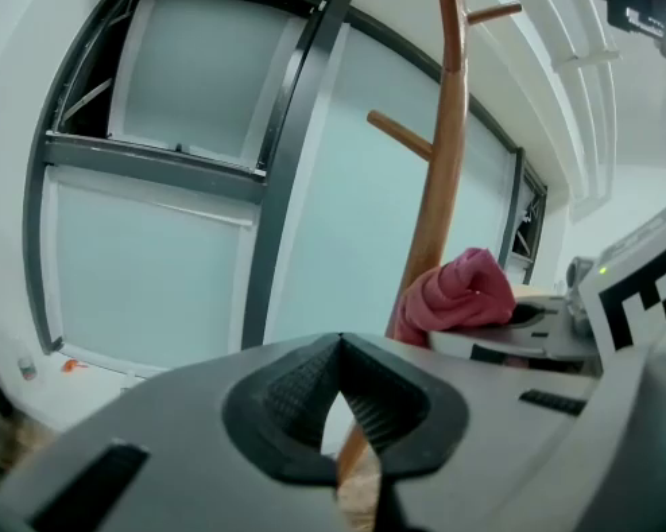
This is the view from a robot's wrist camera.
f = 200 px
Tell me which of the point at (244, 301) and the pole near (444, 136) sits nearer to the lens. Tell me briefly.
The closer one is the pole near (444, 136).
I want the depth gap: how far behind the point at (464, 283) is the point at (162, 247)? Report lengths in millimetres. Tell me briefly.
Looks like 404 mm.
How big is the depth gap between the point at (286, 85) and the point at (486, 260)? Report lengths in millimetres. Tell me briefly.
by 360 mm
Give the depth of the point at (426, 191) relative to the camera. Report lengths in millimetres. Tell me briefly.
Estimated at 167 mm.
